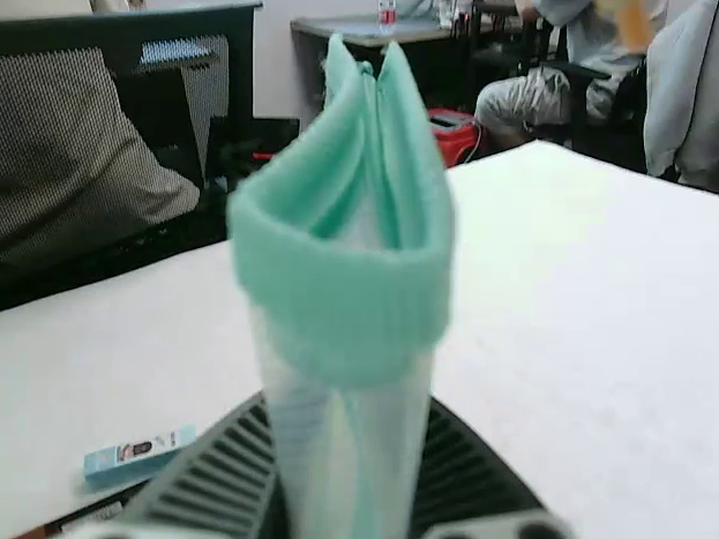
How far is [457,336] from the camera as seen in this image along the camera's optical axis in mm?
401

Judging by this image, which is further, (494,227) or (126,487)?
(494,227)

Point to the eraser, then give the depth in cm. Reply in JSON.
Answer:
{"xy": [137, 451], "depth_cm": 30.0}

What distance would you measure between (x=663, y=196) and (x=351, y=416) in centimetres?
64.9

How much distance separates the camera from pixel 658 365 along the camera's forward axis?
36.9 cm

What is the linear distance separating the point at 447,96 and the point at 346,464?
2.443 metres

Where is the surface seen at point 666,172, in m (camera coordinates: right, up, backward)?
(0.825, 0.261, -1.400)

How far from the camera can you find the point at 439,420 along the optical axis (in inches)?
4.19

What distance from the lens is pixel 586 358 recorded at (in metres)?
0.377

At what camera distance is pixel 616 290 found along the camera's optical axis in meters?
0.449

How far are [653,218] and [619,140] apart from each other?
3.824ft

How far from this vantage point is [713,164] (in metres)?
1.296

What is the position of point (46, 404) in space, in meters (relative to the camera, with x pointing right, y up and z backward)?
(-0.210, -0.091, -0.352)

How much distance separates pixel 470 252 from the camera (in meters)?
0.510

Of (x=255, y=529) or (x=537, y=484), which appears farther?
(x=537, y=484)

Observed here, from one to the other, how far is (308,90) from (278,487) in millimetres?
2353

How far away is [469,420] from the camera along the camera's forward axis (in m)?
0.330

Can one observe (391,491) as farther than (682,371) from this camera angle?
No
